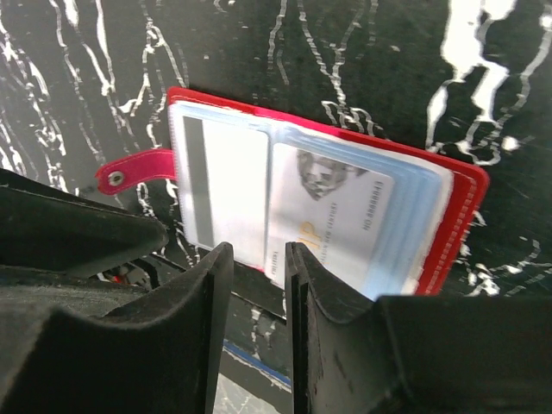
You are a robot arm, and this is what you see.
Along the viewing direction, how far away is the surface at (56, 232)? Use a full sentence. -> The camera's distance to the surface at (56, 232) comes out to 15.4 centimeters.
Along the viewing direction, how far away is the surface at (48, 163)? Use a full sentence. -> The camera's distance to the surface at (48, 163) comes out to 32.9 centimeters.
Along the viewing direction, how far away is the surface at (417, 261)? Use a full sentence. -> The camera's distance to the surface at (417, 261) comes out to 14.1 centimeters.
Along the viewing direction, how far away is the surface at (408, 185)? Use a full sentence. -> The camera's distance to the surface at (408, 185) comes out to 12.9 centimeters.
Along the viewing direction, how far away is the surface at (46, 91)? Use a full sentence. -> The camera's distance to the surface at (46, 91) comes out to 26.8 centimeters.
